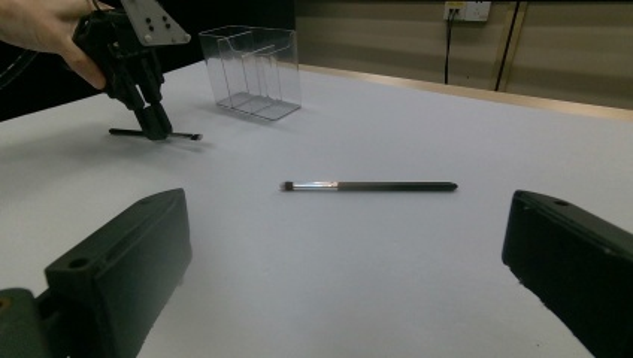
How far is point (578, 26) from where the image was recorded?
1.165 m

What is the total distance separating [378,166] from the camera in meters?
0.317

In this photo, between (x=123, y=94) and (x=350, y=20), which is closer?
(x=123, y=94)

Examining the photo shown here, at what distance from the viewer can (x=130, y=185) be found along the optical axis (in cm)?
31.9

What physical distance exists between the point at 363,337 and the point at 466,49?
1.505 metres

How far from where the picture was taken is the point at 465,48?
54.66 inches

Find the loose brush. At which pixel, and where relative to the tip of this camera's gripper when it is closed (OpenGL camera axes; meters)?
(369, 185), offset (0.038, 0.000, -0.174)

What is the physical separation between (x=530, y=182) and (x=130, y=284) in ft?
1.021

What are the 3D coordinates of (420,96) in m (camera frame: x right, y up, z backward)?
(0.148, 0.117, -0.459)

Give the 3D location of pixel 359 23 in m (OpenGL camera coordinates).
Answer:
(0.208, 0.753, -1.566)

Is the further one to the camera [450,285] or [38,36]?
[38,36]

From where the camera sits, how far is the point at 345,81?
532 millimetres

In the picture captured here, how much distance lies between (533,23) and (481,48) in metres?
0.192

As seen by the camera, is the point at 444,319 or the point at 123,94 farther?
the point at 123,94

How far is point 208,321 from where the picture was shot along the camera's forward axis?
0.192 m

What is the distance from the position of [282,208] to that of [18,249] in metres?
0.210

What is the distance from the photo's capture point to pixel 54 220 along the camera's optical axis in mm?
283

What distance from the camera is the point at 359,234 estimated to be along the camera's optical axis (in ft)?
0.796
